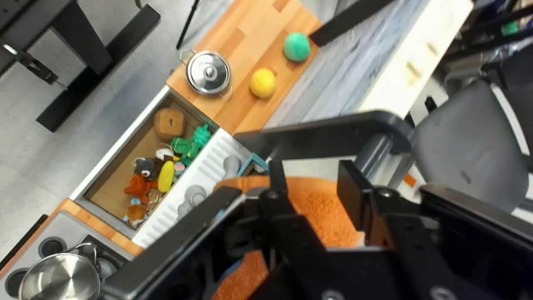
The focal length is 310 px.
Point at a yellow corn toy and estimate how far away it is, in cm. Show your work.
Location: (165, 176)
Edges: (162, 192), (169, 160)
Apparent size = sqrt((169 - 162)^2 + (192 - 160)^2) = 33 px
Real size: about 8.3 cm
Distance = focal length * real size / apparent size = 310 * 8.3 / 33 = 78.0 cm
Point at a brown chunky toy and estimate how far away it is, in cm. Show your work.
Location: (169, 124)
Edges: (169, 107), (169, 141)
Apparent size = 141 - 107 = 34 px
Real size: about 8.1 cm
Distance = focal length * real size / apparent size = 310 * 8.1 / 34 = 73.9 cm
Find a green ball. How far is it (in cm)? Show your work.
Location: (296, 47)
Edges: (296, 32), (296, 62)
Apparent size = 62 - 32 = 30 px
Real size: about 7.1 cm
Distance = focal length * real size / apparent size = 310 * 7.1 / 30 = 73.4 cm
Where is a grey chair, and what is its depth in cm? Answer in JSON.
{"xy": [466, 142], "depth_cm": 111.7}
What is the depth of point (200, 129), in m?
0.77
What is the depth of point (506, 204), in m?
1.18
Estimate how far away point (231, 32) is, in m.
0.73
